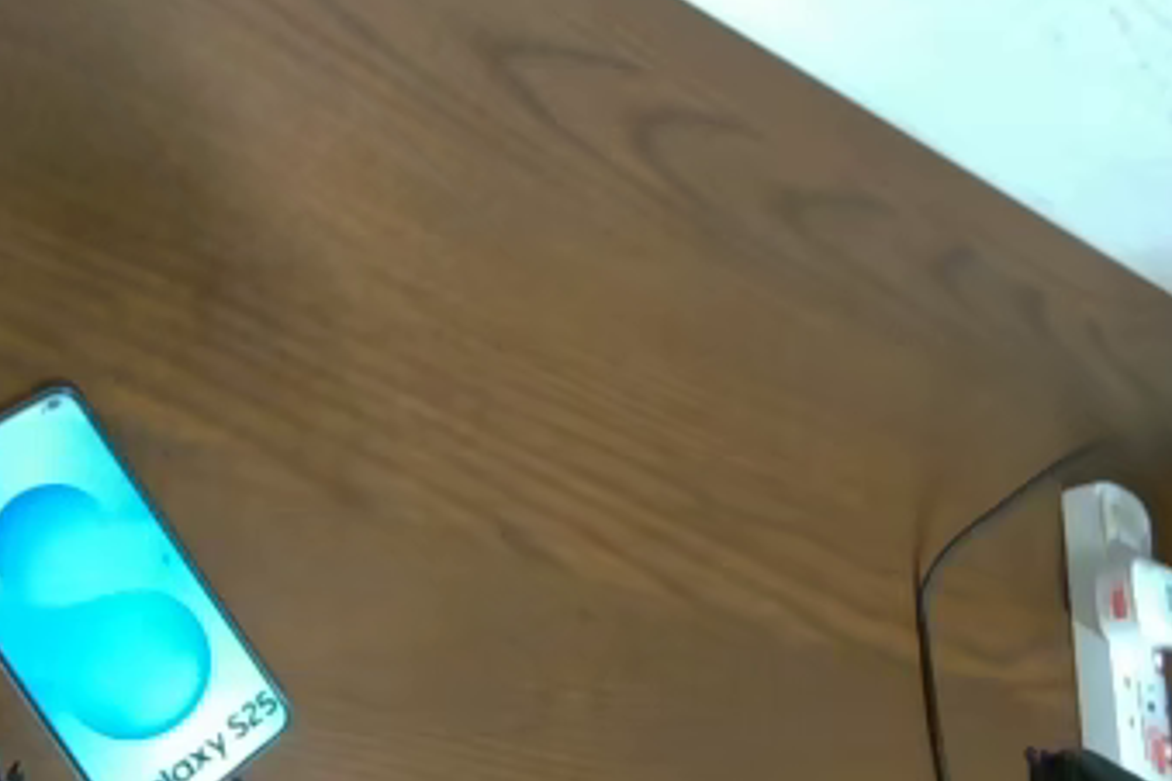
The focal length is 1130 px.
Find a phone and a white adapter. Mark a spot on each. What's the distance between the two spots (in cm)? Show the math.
Phone: at (98, 616), depth ≈ 37.7 cm
White adapter: at (1135, 616), depth ≈ 63.9 cm
Gap across the image ≈ 49.8 cm
Depth gap = 63.9 - 37.7 = 26.2 cm
Distance = sqrt(gap across the image^2 + depth gap^2) = sqrt(49.8^2 + 26.2^2) = 56.3 cm
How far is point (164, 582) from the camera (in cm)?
39.0
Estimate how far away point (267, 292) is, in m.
0.455
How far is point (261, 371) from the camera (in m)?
0.443
